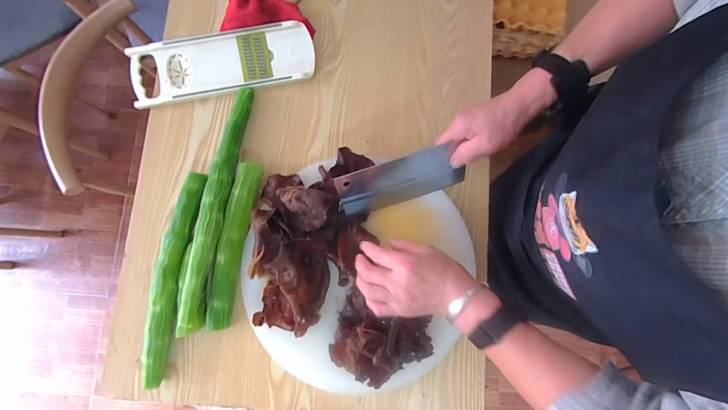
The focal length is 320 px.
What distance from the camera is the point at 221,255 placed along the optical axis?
48.2 centimetres

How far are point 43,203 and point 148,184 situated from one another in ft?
3.974

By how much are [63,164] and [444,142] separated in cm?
69.3

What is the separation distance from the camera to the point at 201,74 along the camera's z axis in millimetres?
557

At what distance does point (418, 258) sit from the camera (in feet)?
1.273

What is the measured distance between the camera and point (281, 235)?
0.470m

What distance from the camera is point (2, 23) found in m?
0.892

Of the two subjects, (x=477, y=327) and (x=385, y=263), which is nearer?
(x=477, y=327)

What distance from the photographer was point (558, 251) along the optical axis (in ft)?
1.024

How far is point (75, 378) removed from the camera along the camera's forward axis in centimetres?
118.0

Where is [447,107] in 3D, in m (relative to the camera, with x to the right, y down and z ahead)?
(0.148, -0.174, 0.567)

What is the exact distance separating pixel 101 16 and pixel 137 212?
430mm

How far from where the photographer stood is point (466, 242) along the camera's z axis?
0.504 metres

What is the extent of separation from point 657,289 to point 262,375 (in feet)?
1.667

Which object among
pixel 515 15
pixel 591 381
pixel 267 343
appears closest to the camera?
pixel 591 381

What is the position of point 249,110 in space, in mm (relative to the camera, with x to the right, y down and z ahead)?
(-200, -164, 551)

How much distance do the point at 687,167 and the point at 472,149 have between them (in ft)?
0.780

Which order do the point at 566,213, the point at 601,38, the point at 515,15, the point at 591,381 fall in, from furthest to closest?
the point at 515,15, the point at 601,38, the point at 591,381, the point at 566,213

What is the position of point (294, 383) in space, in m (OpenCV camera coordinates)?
(-0.110, 0.283, 0.502)

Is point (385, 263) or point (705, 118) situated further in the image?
point (385, 263)

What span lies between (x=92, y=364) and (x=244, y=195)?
1.244 m

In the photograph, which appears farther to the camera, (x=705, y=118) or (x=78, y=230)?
(x=78, y=230)

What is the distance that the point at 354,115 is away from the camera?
564 mm
